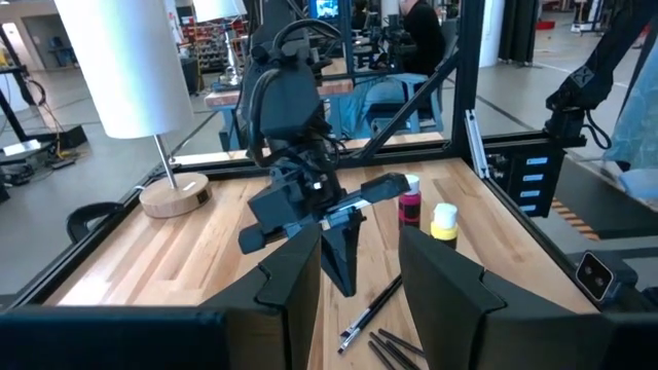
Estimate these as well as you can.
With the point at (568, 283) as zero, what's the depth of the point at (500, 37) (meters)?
approx. 4.73m
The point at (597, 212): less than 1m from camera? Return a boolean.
false
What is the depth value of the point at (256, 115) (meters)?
approx. 0.27m
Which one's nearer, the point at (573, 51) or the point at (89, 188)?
the point at (89, 188)
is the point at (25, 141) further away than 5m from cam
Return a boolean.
false
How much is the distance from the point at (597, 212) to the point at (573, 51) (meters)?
approx. 4.63m
